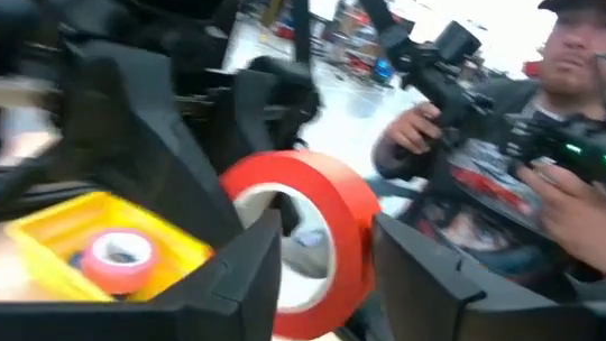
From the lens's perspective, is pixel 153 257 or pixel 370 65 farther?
pixel 370 65

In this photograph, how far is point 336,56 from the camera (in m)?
3.215

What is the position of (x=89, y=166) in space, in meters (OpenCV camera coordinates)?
(-0.093, -0.002, 0.155)

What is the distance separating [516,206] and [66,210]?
0.593 metres

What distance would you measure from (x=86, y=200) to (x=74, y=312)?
368 millimetres

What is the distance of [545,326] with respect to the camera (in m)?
0.042

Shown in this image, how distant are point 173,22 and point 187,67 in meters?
0.023

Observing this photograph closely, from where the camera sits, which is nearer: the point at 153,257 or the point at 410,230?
the point at 410,230

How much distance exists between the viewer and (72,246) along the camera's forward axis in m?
0.338

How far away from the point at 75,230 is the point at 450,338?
1.213 ft

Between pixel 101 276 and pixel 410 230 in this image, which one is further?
pixel 101 276

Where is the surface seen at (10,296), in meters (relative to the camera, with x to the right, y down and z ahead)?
(-0.243, 0.105, 0.294)

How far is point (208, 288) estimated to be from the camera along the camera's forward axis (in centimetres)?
6.3

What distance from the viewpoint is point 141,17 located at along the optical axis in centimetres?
17.1

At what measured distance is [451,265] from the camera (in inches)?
2.85

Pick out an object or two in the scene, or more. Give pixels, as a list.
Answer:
- person [576, 64]
- roll [306, 238]

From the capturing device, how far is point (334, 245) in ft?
0.367

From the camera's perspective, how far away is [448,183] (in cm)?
65.7
